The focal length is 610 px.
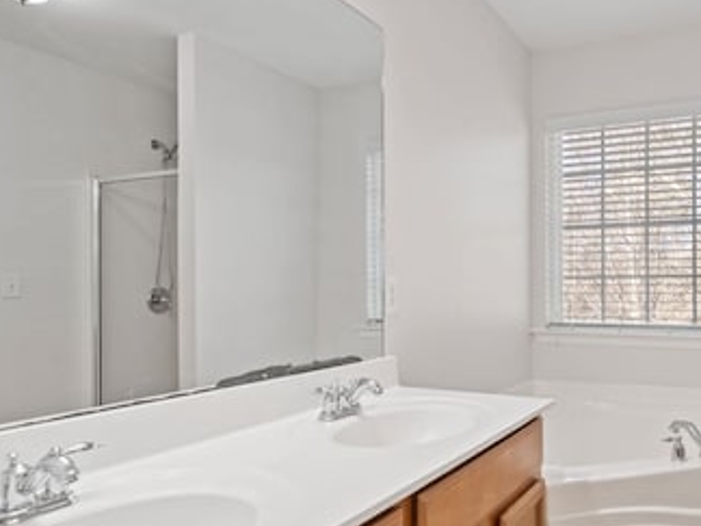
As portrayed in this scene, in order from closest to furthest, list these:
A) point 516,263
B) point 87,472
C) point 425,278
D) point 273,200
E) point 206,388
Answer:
1. point 87,472
2. point 206,388
3. point 273,200
4. point 425,278
5. point 516,263

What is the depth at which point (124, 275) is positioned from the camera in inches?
53.3

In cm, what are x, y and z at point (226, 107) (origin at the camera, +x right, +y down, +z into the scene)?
(-28, -37, 160)

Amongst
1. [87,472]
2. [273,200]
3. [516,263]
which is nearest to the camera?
[87,472]

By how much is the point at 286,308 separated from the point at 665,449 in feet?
6.58

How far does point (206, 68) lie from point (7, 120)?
482mm

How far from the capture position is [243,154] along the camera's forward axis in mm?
1647

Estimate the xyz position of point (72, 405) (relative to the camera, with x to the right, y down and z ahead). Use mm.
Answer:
(-495, 269, 1250)

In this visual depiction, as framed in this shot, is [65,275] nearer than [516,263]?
Yes

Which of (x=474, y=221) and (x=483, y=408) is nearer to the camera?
(x=483, y=408)

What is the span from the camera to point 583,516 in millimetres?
1733

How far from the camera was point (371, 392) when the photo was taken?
181cm

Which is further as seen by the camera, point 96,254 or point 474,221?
point 474,221

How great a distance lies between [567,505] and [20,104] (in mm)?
1655

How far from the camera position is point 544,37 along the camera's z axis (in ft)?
10.4

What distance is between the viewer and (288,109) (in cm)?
179

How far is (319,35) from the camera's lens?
185 centimetres

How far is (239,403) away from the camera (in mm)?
1516

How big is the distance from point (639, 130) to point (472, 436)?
240 centimetres

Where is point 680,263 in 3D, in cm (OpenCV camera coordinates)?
(171, 0, 289)

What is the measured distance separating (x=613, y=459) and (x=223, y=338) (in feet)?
6.98

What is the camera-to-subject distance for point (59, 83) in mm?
1263

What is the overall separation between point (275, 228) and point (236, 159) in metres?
0.22
